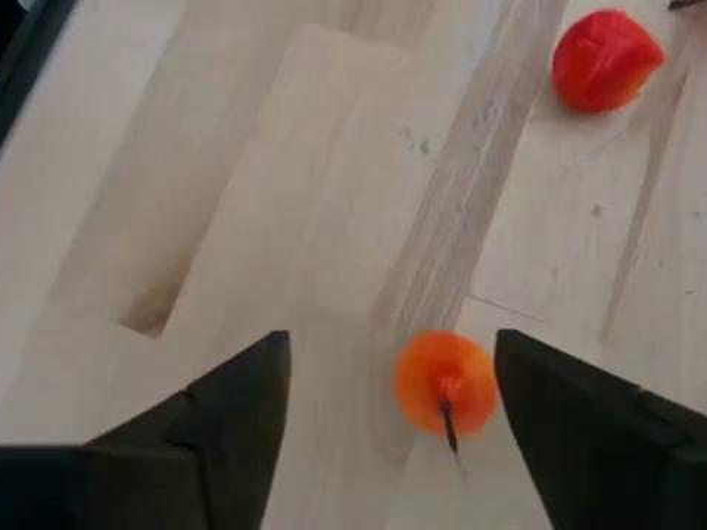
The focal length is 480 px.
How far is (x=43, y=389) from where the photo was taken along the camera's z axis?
0.164 metres

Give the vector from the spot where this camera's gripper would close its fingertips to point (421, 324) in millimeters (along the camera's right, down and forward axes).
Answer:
(14, 1, 51)

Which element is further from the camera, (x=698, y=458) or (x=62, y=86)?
(x=62, y=86)

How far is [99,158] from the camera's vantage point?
6.99 inches

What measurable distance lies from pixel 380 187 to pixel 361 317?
0.046 metres

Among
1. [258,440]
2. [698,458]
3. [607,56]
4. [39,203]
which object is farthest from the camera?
[39,203]

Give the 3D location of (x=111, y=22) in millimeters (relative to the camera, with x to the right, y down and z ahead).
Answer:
(-96, -96, 186)

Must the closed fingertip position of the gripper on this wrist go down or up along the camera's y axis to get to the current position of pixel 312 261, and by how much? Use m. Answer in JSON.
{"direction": "up", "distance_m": 0.021}

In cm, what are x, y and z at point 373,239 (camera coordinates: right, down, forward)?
(0.7, -0.9, 16.6)

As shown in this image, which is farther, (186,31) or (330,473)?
(186,31)

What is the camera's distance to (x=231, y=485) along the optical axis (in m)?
0.068

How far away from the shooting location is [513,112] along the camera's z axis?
171 millimetres

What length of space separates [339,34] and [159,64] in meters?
0.070

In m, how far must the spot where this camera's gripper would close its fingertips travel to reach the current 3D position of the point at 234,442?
0.048

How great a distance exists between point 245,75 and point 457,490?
0.538 feet

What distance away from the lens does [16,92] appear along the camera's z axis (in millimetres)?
183

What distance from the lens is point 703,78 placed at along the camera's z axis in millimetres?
170

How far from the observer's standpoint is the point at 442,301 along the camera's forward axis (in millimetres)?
161

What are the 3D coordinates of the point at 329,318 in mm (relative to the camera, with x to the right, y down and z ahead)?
(-8, 18, 162)

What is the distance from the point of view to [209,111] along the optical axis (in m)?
0.178

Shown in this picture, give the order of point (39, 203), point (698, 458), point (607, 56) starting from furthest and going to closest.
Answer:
point (39, 203) → point (607, 56) → point (698, 458)

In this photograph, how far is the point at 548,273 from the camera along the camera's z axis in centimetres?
16.1

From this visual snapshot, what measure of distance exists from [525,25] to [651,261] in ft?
0.315

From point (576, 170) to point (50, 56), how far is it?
0.204 metres

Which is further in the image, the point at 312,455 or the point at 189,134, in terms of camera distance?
the point at 189,134

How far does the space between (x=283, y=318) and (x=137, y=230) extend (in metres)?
0.063

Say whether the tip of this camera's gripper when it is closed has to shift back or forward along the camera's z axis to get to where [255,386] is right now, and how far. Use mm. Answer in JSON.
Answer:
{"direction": "back", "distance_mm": 31}
